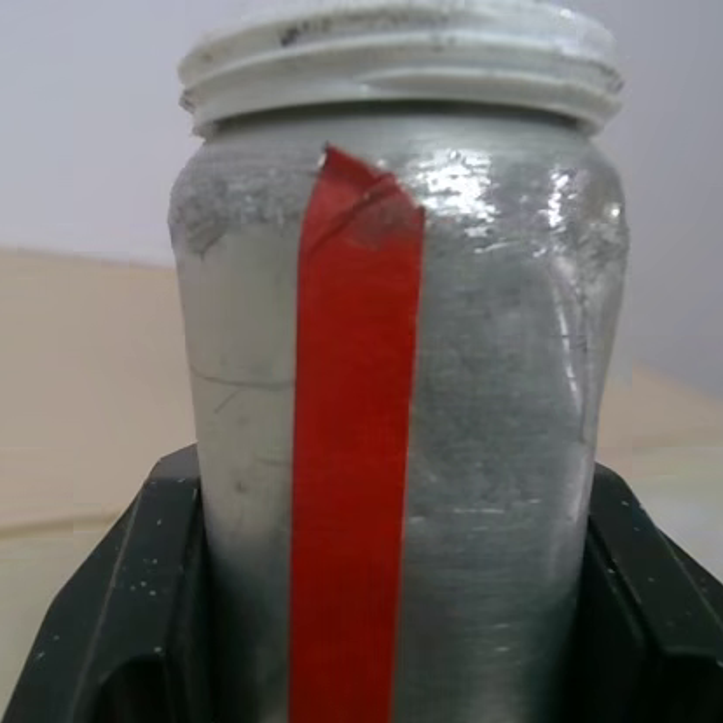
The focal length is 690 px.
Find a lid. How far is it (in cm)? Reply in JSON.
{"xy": [524, 53], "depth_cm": 5.6}
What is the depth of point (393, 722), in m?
0.062
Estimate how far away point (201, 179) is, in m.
0.062
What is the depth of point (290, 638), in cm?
6.0
